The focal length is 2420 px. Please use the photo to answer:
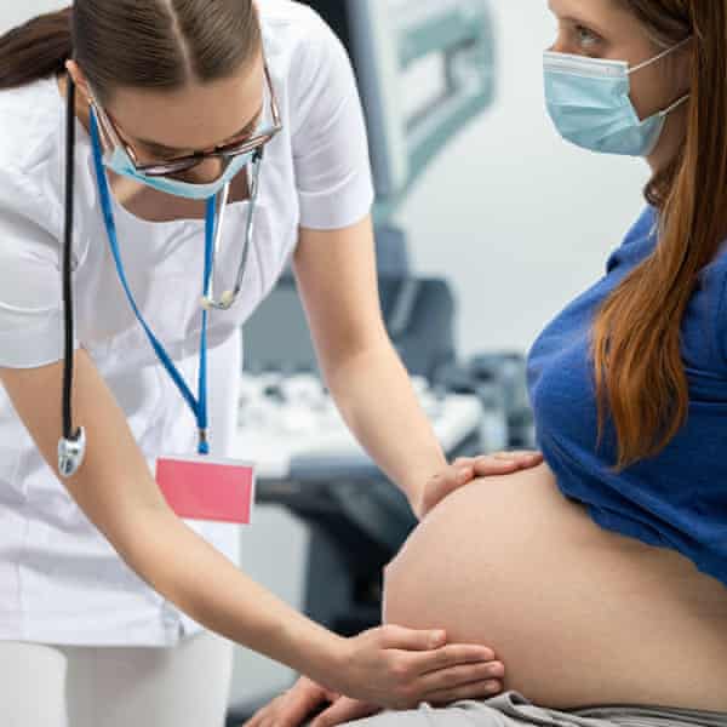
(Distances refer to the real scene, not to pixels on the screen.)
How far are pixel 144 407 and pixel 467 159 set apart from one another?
163 inches

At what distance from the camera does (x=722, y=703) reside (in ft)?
7.77

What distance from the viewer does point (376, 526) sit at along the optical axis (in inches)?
212

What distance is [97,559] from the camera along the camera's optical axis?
3044mm

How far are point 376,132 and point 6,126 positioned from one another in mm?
2576

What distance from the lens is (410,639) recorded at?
8.31ft

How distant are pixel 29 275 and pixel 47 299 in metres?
0.04

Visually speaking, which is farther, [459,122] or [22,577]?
[459,122]

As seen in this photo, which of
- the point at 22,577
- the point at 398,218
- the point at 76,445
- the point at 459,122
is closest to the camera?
the point at 76,445

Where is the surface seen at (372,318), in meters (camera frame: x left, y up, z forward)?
(-0.01, 0.06, 3.11)

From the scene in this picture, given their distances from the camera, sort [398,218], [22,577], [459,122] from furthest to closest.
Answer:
[398,218]
[459,122]
[22,577]

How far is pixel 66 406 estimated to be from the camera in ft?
8.30

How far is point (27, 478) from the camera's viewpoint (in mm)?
2969

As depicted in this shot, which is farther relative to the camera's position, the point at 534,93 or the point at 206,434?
the point at 534,93

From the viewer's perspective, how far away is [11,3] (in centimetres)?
346

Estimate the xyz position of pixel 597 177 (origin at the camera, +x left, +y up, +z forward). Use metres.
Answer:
(-0.67, 0.53, 6.90)

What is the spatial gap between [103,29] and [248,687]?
153 inches

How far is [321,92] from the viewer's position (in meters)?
2.93

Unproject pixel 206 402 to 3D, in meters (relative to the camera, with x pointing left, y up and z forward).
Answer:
(0.19, -0.05, 3.01)

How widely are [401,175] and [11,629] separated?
250 centimetres

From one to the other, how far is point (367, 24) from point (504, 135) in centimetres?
202

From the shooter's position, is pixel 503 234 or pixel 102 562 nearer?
pixel 102 562

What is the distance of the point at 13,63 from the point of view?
268 centimetres
